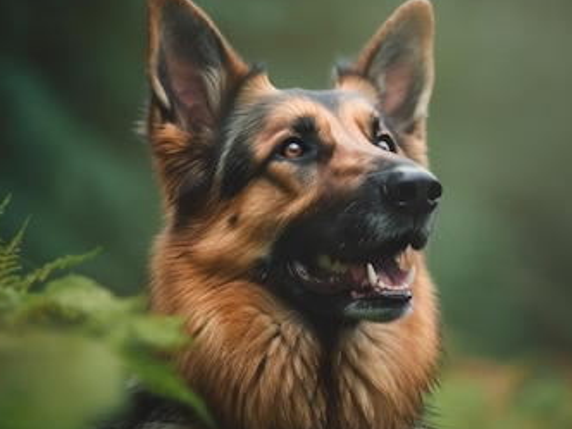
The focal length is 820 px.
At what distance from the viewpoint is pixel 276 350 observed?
3226 mm

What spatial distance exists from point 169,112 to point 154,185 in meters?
4.67

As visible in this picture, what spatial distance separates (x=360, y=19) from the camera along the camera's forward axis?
29.4 ft

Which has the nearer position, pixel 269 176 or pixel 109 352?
pixel 109 352

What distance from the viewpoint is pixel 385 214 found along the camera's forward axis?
321 cm

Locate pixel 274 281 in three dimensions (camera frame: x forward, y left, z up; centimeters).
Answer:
(339, 4, -28)

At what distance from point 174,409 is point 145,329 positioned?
3.15ft

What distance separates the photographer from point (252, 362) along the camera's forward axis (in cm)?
318

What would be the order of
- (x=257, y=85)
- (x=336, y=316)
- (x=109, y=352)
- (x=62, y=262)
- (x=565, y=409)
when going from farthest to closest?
1. (x=565, y=409)
2. (x=257, y=85)
3. (x=336, y=316)
4. (x=62, y=262)
5. (x=109, y=352)

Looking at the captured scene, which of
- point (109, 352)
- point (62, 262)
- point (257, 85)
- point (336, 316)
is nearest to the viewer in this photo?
point (109, 352)

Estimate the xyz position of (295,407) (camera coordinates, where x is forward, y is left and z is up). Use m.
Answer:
(3.14, -0.04, -0.74)

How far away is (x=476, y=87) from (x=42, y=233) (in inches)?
256

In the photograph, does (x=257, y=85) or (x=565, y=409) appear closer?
(x=257, y=85)

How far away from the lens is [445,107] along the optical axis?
10485 mm

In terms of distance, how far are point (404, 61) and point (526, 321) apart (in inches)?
299

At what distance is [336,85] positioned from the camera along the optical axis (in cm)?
421

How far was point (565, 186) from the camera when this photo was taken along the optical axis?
1178 centimetres

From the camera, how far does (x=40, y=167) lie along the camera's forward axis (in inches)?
276

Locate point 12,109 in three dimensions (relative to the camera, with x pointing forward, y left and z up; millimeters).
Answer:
(6728, 2140, 828)

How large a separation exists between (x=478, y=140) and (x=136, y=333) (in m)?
9.40

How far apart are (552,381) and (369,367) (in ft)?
14.7

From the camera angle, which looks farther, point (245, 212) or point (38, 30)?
point (38, 30)

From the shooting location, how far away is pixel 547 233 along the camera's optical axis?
1217cm
